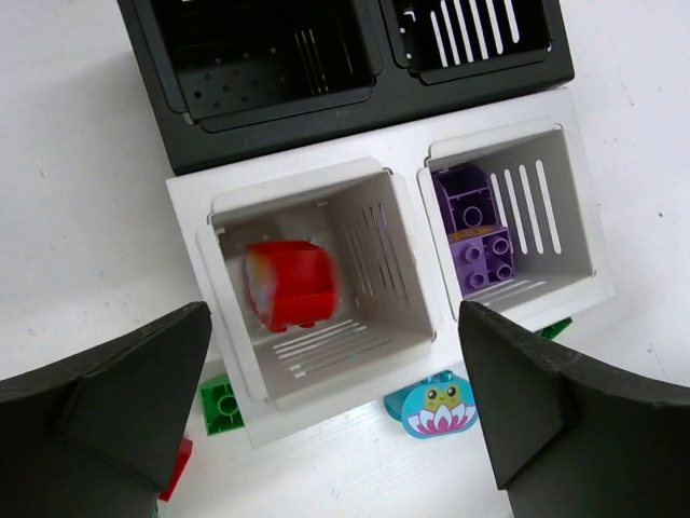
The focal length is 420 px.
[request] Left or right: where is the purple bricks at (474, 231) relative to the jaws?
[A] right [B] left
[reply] [A] right
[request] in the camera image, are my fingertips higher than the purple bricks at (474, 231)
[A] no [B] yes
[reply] [A] no
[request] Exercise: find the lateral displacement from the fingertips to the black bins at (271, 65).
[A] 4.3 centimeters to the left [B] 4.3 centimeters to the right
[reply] [A] 4.3 centimeters to the left
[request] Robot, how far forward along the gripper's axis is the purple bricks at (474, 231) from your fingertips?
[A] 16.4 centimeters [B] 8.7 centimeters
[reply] [B] 8.7 centimeters
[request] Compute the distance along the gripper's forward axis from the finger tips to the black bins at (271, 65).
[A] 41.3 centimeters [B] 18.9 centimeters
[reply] [B] 18.9 centimeters
